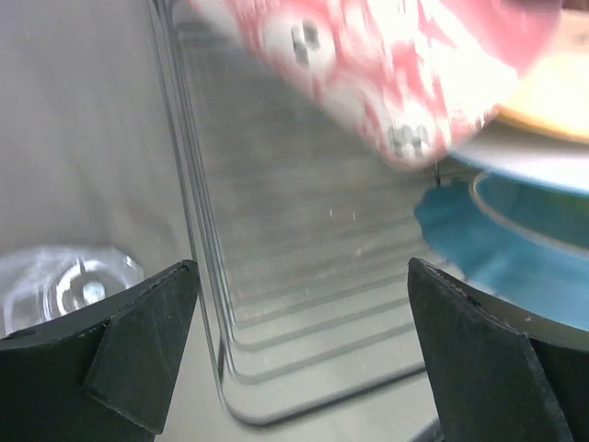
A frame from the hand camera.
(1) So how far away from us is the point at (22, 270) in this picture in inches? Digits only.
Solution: 9.1
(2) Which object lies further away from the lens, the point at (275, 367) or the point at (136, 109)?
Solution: point at (275, 367)
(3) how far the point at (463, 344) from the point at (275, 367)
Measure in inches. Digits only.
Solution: 8.6
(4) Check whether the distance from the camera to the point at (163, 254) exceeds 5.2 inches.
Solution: yes
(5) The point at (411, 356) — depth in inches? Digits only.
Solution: 12.9
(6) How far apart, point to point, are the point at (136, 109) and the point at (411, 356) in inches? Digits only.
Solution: 12.1
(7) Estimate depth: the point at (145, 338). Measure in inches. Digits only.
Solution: 4.0
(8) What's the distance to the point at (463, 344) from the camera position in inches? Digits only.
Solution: 3.8
